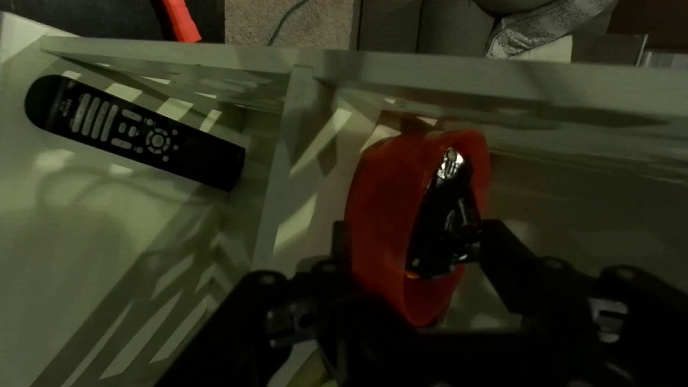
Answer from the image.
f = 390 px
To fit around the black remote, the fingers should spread 5.4 cm.
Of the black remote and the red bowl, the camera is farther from the black remote.
